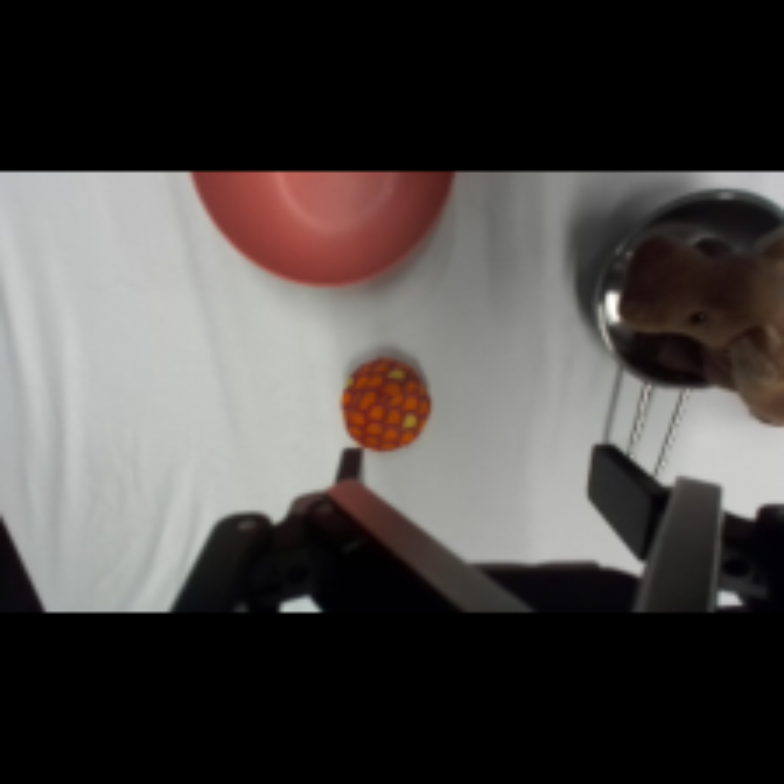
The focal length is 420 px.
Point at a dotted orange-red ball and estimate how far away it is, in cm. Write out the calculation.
Pixel: (386, 404)
Edges: (386, 362), (386, 449)
Apparent span = 449 − 362 = 87 px
Real span ≈ 7.0 cm
Depth = focal length × real span / apparent span = 420 × 7.0 / 87 = 33.8 cm
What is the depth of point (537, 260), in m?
0.333
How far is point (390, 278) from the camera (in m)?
0.344
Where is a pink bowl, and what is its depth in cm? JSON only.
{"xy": [299, 225], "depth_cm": 32.8}
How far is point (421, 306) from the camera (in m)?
0.350
